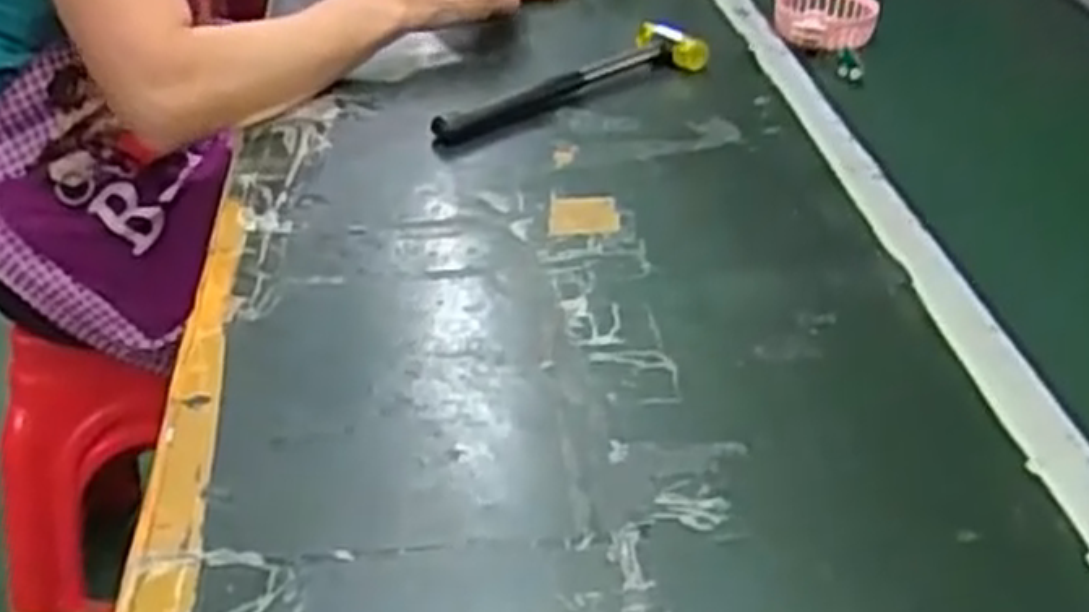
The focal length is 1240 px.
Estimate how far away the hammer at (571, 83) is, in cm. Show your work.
Edges: (430, 124), (701, 39)
Physical size across the view ≈ 21.5 cm
Size in the image = √((701 − 430)² + (124 − 39)²) = 284 px
Distance = focal length × physical size ÷ size in the image = 1240 × 21.5 ÷ 284 = 93.9 cm
